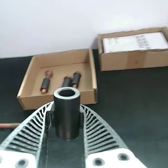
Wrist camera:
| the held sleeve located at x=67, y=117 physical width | 19 millimeters |
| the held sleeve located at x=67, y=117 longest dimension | 41 millimeters |
